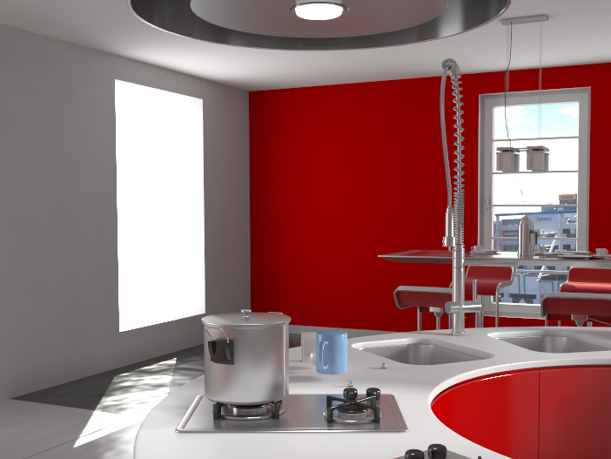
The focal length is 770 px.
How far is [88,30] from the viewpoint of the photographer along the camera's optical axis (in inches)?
220

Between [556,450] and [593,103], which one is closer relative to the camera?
[556,450]

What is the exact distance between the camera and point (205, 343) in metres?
1.60

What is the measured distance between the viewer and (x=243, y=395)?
1.55 metres

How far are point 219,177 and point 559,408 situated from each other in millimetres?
5983

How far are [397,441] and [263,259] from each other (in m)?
6.97

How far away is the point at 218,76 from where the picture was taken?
24.5ft

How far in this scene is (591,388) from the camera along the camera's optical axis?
2.22m

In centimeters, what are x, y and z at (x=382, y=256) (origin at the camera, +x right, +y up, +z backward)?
(53, -19, -531)

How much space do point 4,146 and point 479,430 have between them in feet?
14.2

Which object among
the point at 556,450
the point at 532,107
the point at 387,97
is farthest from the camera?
the point at 387,97

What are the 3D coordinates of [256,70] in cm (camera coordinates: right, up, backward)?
(-45, 146, -718)

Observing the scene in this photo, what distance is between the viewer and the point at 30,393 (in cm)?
557

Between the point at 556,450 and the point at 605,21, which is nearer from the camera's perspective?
the point at 556,450

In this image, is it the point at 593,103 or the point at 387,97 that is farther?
the point at 387,97

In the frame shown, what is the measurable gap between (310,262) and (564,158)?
2735 millimetres

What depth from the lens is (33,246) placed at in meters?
5.62

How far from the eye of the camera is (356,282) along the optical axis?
7.90 metres

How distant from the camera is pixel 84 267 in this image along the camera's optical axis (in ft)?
20.0

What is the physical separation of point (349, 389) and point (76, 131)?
15.8ft

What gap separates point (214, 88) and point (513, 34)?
3205 mm

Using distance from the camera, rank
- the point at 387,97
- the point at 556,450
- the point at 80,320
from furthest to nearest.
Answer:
the point at 387,97, the point at 80,320, the point at 556,450

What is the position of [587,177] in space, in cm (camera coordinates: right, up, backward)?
(256, 47, -701)
